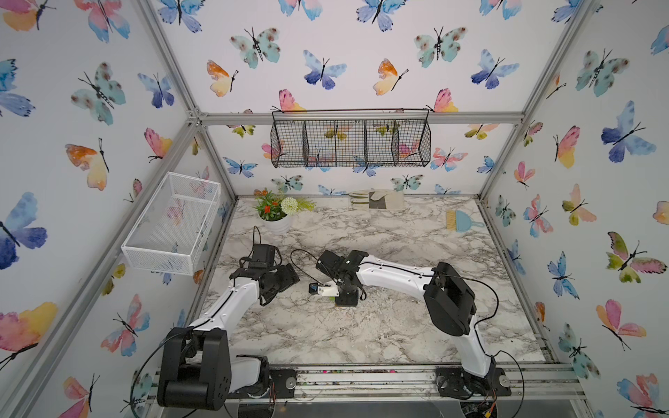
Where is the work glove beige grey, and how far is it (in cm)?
(389, 199), 122.6 cm
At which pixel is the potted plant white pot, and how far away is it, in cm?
(282, 225), 104.7 cm
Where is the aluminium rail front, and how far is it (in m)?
(420, 380), 0.765 m
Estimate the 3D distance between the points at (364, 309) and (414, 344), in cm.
18.9
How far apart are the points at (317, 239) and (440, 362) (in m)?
0.611
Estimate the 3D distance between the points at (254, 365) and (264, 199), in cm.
56.1
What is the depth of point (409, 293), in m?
0.563
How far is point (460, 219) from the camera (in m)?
1.146
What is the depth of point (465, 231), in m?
1.109
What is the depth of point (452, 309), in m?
0.507
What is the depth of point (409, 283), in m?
0.545
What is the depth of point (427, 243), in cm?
107.6
